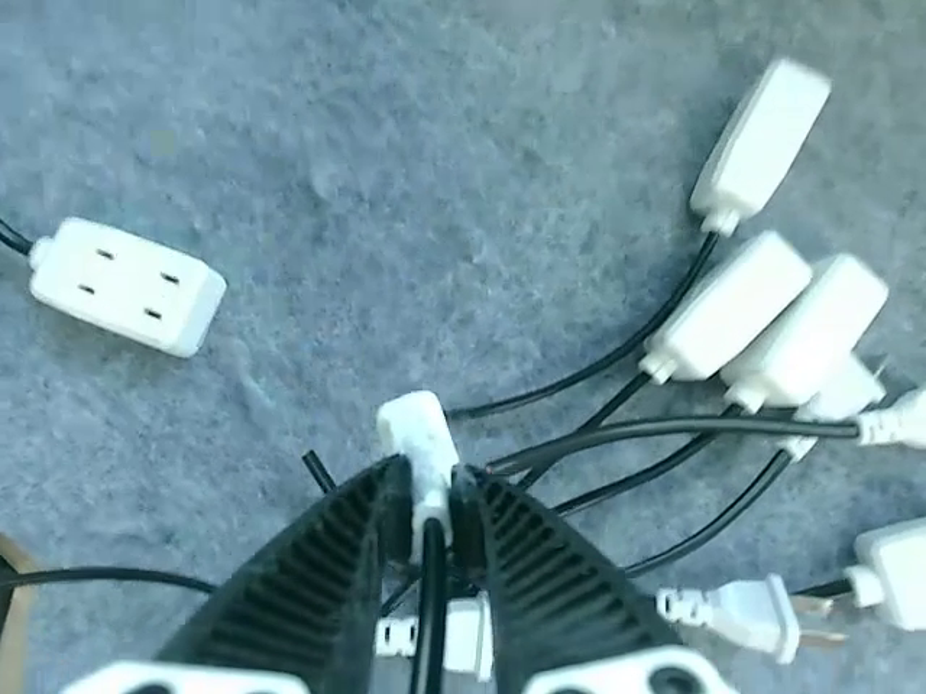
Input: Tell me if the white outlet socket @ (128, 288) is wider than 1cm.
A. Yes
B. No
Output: A
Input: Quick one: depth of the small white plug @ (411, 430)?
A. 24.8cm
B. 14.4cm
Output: B
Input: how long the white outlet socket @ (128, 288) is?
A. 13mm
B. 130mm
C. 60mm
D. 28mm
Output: C
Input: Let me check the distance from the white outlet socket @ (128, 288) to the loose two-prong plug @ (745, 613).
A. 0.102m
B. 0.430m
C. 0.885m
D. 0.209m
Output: D
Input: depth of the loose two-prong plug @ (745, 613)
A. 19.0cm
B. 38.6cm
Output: A
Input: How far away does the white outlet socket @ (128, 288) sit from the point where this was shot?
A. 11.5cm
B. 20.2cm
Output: B
